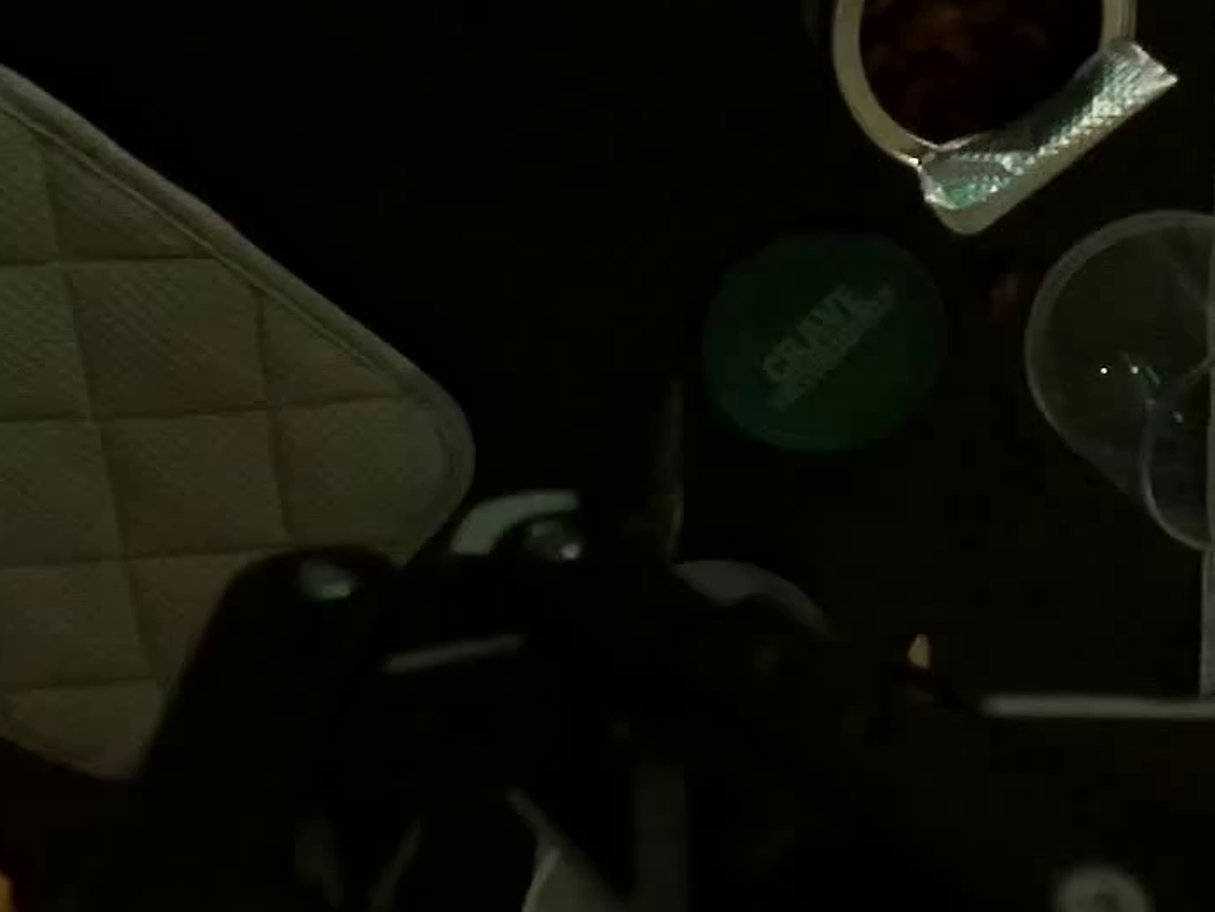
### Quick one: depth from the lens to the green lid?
Roughly 448 mm from the viewpoint.

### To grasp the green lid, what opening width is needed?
I'd estimate 88 mm.

